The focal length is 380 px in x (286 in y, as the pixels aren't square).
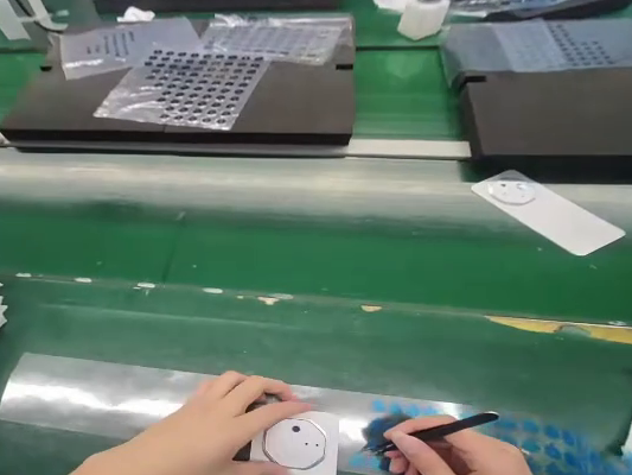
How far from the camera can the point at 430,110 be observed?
30.21 inches

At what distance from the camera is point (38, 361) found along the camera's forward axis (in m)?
0.32

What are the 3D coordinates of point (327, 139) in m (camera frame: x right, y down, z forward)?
(0.007, -0.169, 0.587)

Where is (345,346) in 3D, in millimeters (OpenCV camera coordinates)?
(31, 143, 373)

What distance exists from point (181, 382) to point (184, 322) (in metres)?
0.08

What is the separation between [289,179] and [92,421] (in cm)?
45.4

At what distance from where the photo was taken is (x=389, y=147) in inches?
25.02

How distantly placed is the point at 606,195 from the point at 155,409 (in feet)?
2.06

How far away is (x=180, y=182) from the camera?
0.53m

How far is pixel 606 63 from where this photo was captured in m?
0.72

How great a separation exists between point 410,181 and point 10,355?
560mm

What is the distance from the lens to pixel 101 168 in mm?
539

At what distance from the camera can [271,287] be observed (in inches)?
16.38

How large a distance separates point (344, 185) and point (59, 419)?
19.37 inches

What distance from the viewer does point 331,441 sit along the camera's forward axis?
296 mm

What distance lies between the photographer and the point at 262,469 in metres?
0.25

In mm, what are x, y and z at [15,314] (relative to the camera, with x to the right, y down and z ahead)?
(-344, 108, 361)

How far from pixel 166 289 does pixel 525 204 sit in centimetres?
45.6
